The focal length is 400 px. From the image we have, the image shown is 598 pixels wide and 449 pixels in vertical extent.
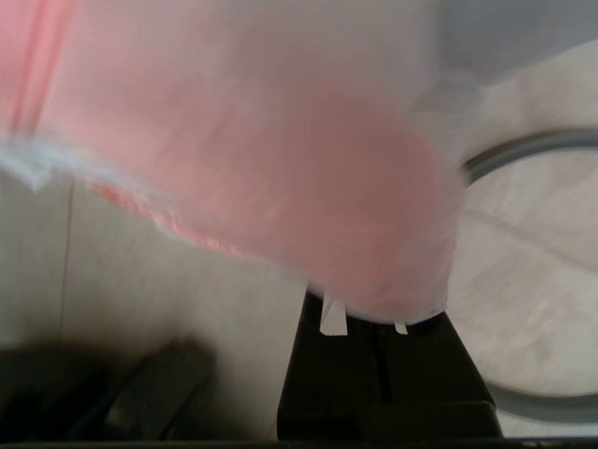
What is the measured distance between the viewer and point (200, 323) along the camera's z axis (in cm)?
43.0

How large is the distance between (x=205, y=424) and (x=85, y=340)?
0.600 ft

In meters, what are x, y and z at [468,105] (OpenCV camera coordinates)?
(0.124, -0.086, 0.280)

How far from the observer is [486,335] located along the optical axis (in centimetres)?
33.9

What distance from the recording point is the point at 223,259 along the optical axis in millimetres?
397

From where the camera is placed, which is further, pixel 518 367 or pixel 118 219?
pixel 118 219

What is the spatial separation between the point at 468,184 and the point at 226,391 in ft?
1.12

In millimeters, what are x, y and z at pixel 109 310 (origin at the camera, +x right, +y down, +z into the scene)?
(-218, 99, 474)

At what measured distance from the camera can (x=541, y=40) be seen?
254mm

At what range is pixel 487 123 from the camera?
0.28 m

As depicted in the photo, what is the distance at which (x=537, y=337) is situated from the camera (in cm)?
32.4

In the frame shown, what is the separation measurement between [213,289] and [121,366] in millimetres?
196

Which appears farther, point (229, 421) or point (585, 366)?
point (229, 421)

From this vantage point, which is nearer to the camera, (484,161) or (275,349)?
(484,161)

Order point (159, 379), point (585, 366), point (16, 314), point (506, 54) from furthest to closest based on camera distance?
point (16, 314), point (159, 379), point (585, 366), point (506, 54)

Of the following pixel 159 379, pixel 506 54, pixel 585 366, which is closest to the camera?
pixel 506 54

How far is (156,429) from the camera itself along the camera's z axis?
36.1cm

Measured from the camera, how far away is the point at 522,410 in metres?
0.35

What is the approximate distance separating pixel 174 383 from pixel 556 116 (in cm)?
40.7

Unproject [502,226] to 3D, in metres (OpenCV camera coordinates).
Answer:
(0.161, 0.001, 0.303)

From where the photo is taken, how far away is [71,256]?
469 mm

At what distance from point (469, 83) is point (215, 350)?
1.167ft

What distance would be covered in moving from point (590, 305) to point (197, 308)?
1.185 feet
